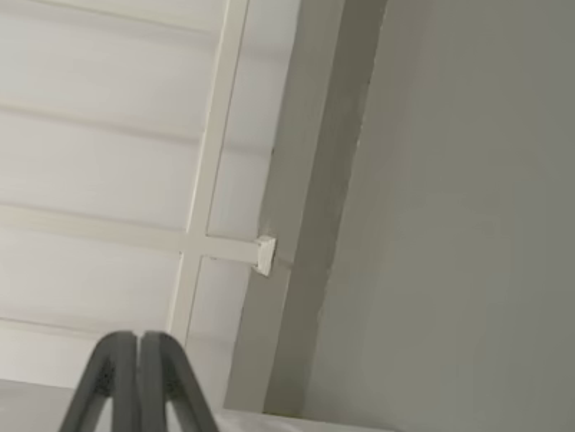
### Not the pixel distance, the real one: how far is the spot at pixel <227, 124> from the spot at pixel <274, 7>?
Around 25.4 centimetres

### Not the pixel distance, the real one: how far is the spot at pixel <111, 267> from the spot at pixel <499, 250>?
Around 64.3 centimetres

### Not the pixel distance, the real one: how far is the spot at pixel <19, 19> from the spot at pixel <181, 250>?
Around 47.8 centimetres

